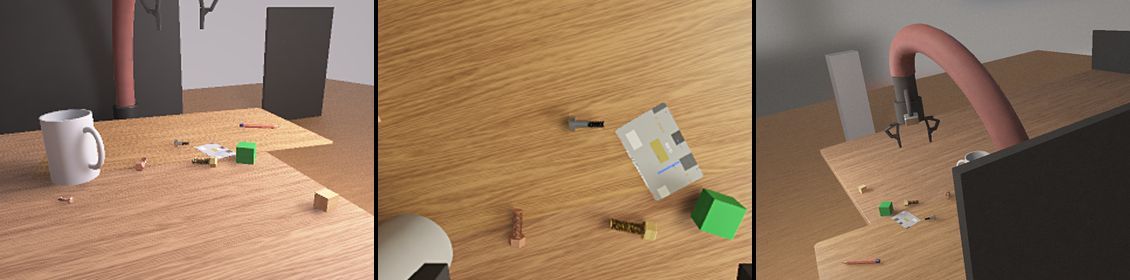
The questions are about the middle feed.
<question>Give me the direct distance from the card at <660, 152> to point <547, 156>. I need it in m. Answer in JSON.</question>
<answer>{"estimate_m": 0.112}</answer>
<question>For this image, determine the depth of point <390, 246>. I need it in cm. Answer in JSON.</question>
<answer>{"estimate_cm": 29.8}</answer>
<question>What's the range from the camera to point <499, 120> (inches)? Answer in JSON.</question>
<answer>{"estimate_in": 13.1}</answer>
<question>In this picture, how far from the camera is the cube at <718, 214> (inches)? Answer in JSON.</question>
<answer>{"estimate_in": 11.8}</answer>
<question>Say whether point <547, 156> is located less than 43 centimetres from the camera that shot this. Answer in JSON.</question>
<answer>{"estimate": true}</answer>
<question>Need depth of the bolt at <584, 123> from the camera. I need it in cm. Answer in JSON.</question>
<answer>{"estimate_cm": 31.6}</answer>
